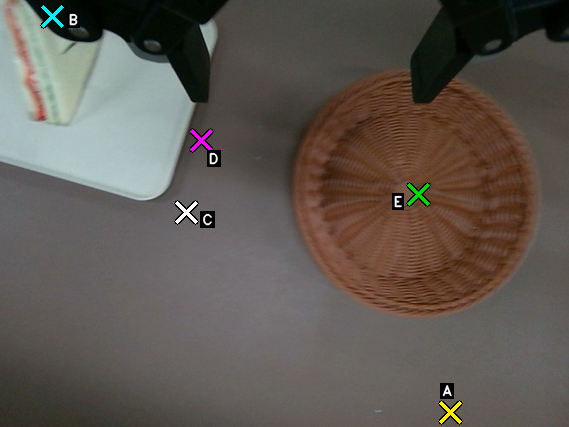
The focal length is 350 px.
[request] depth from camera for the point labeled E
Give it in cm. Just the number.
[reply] 44.8
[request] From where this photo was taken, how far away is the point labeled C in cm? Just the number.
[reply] 44.8
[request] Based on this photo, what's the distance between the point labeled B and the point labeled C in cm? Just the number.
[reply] 36.8
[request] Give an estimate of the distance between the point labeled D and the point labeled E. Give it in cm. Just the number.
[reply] 29.3
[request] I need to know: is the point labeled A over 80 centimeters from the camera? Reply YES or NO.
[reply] NO
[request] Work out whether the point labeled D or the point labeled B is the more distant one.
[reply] point labeled D
